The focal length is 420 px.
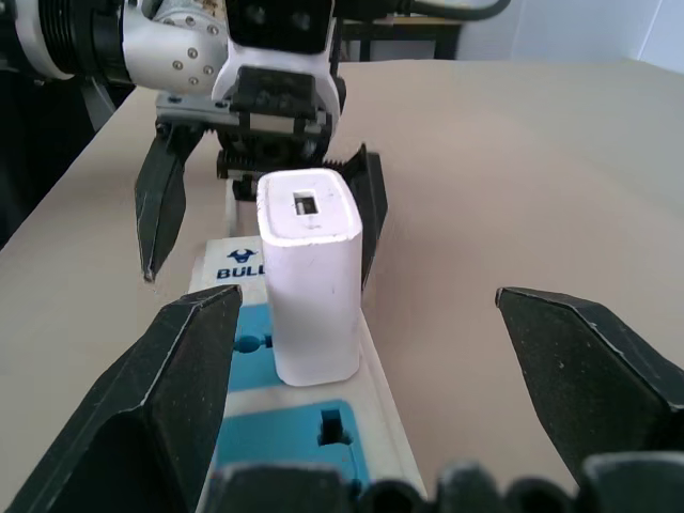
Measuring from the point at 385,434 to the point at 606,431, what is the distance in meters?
0.058

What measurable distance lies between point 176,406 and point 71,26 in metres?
0.246

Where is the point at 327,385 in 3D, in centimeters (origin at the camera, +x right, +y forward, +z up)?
(-0.3, 12.3, -3.8)

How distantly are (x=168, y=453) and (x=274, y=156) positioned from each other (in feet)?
0.478

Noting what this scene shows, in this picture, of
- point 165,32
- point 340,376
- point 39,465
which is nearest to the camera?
point 39,465

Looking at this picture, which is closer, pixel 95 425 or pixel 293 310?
pixel 95 425

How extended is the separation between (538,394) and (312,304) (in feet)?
0.184

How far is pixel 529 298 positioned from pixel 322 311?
0.167ft

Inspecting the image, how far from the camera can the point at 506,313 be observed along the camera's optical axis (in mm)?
99

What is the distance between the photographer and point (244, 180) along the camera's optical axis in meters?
0.200

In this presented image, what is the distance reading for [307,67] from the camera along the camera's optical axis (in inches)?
7.07

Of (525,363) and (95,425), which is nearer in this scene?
(95,425)

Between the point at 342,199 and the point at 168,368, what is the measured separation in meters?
0.075

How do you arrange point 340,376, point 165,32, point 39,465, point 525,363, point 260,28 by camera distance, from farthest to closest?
point 165,32 > point 260,28 > point 340,376 > point 525,363 > point 39,465

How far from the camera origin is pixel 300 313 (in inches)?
4.42

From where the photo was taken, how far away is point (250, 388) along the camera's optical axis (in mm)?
120

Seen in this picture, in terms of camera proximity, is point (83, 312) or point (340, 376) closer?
point (340, 376)

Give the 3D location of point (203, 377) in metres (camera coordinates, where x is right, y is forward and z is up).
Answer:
(-0.024, 0.075, -0.022)

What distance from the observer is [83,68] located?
23.7 cm

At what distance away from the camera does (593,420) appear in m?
0.070

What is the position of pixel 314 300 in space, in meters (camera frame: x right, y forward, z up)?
(-0.006, 0.111, -0.012)

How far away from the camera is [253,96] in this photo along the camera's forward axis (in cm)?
16.6

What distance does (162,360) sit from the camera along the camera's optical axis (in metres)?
0.063
